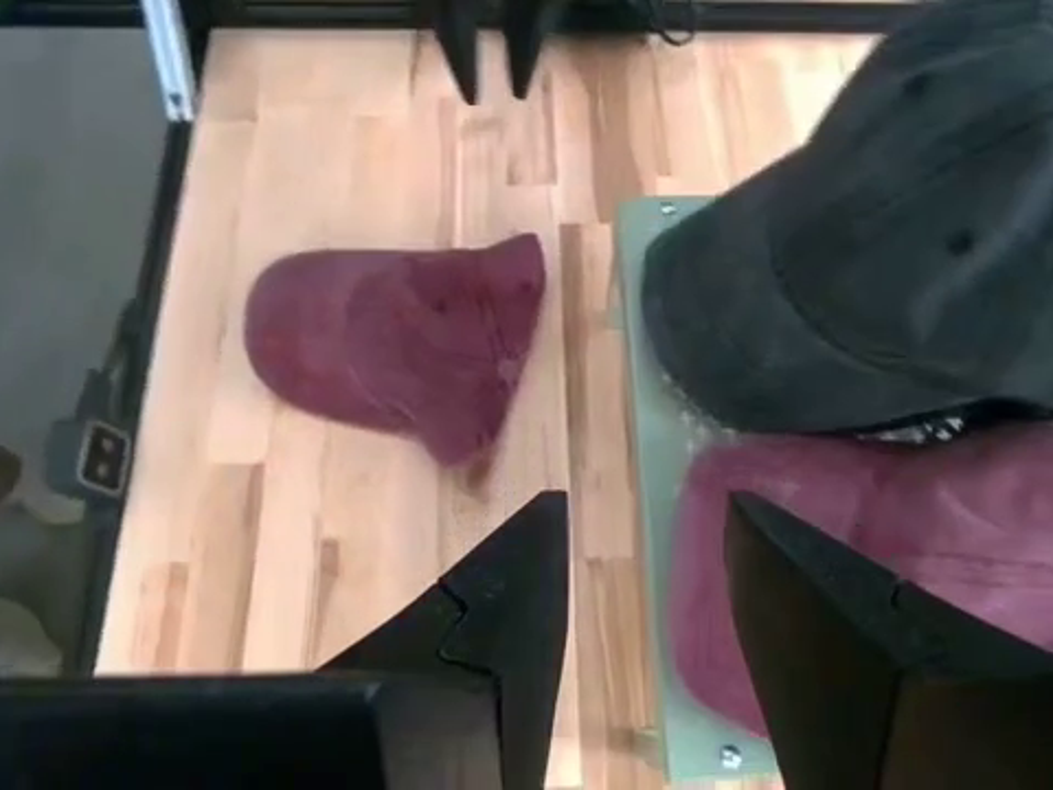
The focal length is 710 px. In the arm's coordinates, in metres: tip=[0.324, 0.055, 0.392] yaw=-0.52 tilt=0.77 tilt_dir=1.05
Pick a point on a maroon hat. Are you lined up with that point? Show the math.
Maroon hat: pixel (387, 332)
Spot straight below the gripper: (603, 661)
Error right in the picture: about -0.154 m
Error up in the picture: about 0.218 m
Picture right, in the arm's axes = (cos(yaw), sin(yaw)) = (cos(-0.52), sin(-0.52)) = (0.868, -0.497)
Picture up, in the arm's axes = (-sin(yaw), cos(yaw)) = (0.497, 0.868)
Move = error right * picture right + error up * picture up = -0.154 * (0.868, -0.497) + 0.218 * (0.497, 0.868) = (-0.025, 0.266) m
New position = tip + move = (0.324, 0.055) + (-0.025, 0.266) = (0.299, 0.321) m
Distance to move = sqrt((-0.025)^2 + 0.266^2) = 0.267 m
Lined up (within 0.02 m)? 0.267 >= 0.02, so no
